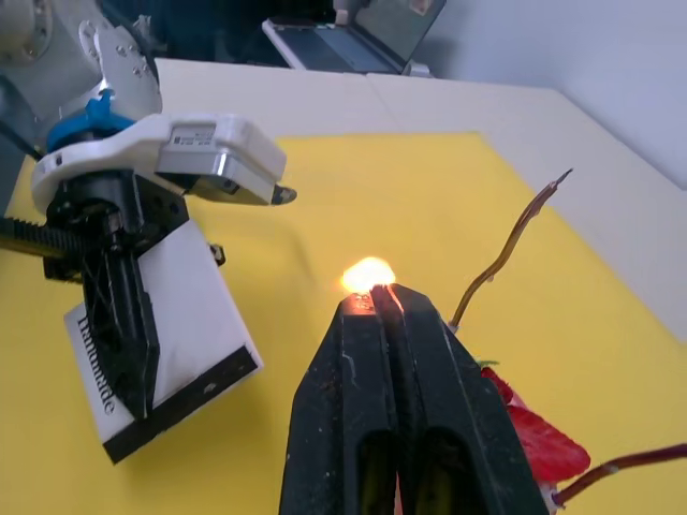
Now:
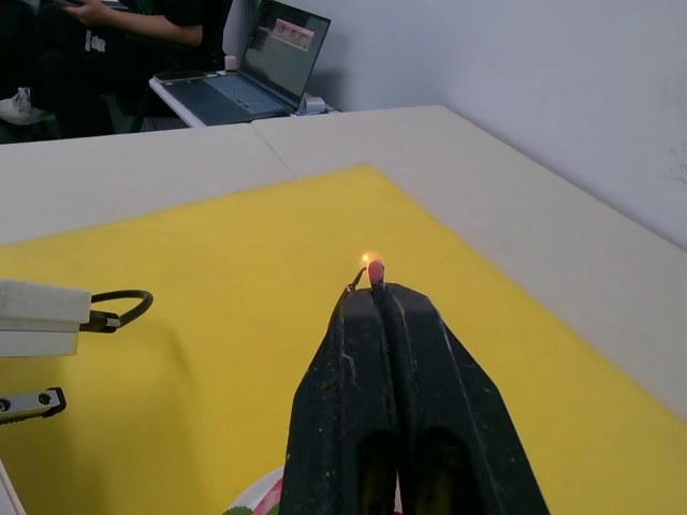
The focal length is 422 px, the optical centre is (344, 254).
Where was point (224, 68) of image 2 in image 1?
[334, 21]
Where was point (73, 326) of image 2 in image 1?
[273, 182]
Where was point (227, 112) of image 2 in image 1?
[333, 64]
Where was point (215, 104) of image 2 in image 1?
[322, 55]
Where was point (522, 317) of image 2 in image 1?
[609, 297]
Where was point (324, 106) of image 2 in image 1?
[429, 74]
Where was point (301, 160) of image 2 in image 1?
[412, 115]
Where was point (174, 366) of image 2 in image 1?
[295, 262]
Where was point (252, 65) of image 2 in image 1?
[363, 23]
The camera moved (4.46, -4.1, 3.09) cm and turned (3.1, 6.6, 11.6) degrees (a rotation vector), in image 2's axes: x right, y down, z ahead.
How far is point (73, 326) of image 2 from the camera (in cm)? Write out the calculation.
Same point in image 1: (273, 182)
Lens distortion: small
With the camera's turn undone = (273, 182) rotated by (-3.1, -6.6, -11.6) degrees = (212, 224)
Disparity in x = 212 - 73 = 139 px
Pixels from centre = 212 - 344 = -132 px
Depth = (focal length × move right - pixels from centre × move ahead) / disparity = (422 × 4.46 - (-132) × 3.09) / 139 = (1882.12 - (-407.88)) / 139 = 2290 / 139 = 16.5 cm
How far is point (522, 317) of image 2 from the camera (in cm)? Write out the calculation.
Same point in image 1: (609, 297)
Lens distortion: small
With the camera's turn undone = (609, 297) rotated by (-3.1, -6.6, -11.6) degrees = (552, 270)
Disparity in y = 270 - 317 = -47 px
Pixels from centre = 270 - 254 = 16 px
Depth = (focal length × move down - pixels from centre × move ahead) / disparity = (422 × (-4.1) - 16 × 3.09) / (-47) = (-1730.2 - 49.44) / (-47) = -1779.64 / (-47) = 37.9 cm
